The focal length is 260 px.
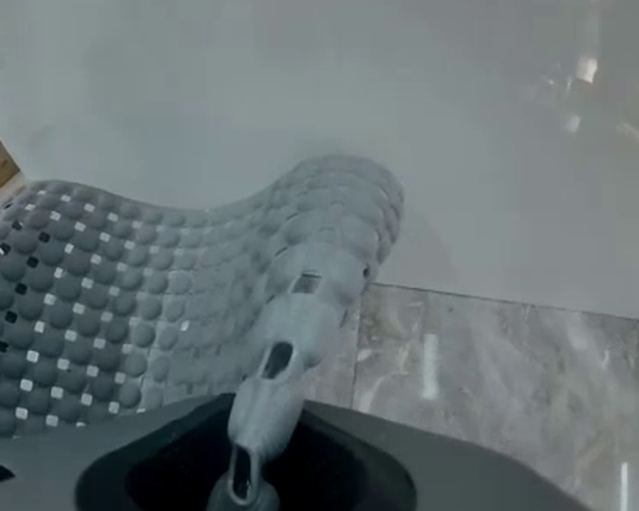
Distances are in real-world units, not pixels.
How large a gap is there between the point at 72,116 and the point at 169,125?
0.15 metres

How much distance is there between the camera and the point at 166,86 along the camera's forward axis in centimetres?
19.1

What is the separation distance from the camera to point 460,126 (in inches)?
8.04

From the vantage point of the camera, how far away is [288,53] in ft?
0.57

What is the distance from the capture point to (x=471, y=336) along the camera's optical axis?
1.088 ft

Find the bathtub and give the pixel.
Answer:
(399, 36)

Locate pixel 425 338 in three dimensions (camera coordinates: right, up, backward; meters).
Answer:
(0.141, -0.105, -0.327)

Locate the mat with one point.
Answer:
[140,280]

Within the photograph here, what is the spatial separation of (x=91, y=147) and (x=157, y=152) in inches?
4.40

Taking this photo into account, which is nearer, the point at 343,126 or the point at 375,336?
the point at 343,126

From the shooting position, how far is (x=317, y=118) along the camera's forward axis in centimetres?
21.5

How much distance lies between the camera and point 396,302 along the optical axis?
360 millimetres

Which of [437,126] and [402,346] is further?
[402,346]

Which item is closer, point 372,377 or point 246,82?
point 246,82

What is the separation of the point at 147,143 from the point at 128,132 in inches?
1.08

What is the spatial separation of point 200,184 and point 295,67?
0.17m

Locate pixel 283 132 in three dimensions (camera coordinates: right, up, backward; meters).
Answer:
(-0.030, 0.115, -0.227)

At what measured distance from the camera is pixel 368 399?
0.886ft

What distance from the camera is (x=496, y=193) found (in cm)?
24.6
